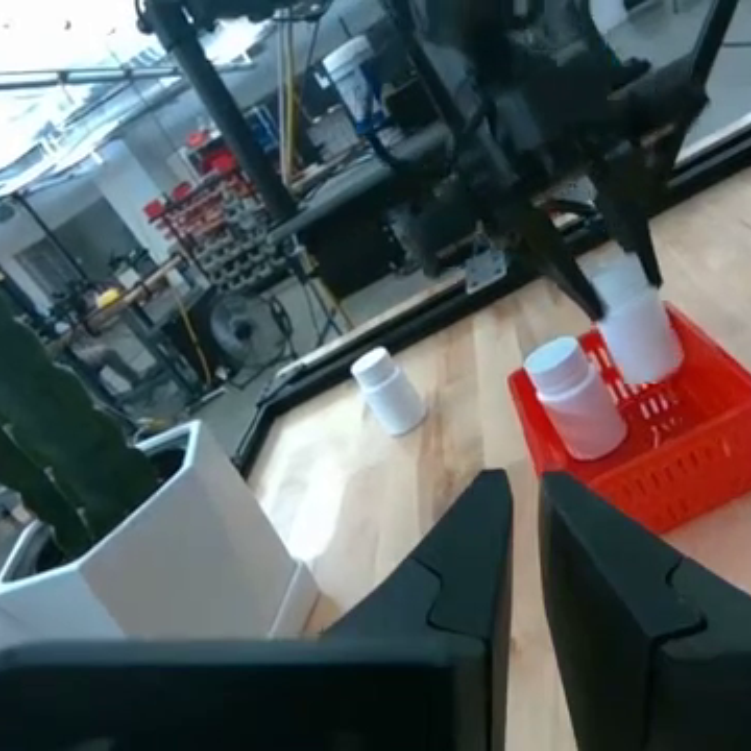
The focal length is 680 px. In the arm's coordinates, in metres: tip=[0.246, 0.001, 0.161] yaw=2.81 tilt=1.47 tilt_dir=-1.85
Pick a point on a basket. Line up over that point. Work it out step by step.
Basket: pixel (691, 472)
Going straight down, the gripper lands: below the picture
Gap right in the picture ~ 0.031 m
Gap up in the picture ~ 0.192 m
Picture right, in the arm's axes = (cos(yaw), sin(yaw)) = (cos(2.81), sin(2.81)) = (-0.946, 0.326)
Picture up, in the arm's axes = (-sin(yaw), cos(yaw)) = (-0.326, -0.946)
Move = gap right * picture right + gap up * picture up = 0.031 * (-0.946, 0.326) + 0.192 * (-0.326, -0.946) = (-0.092, -0.172) m
New position = tip + move = (0.246, 0.001) + (-0.092, -0.172) = (0.154, -0.171) m
Length of the move = sqrt((-0.092)**2 + (-0.172)**2) = 0.195 m
Lined up before moving (within 0.02 m)? 0.195 >= 0.02, so no
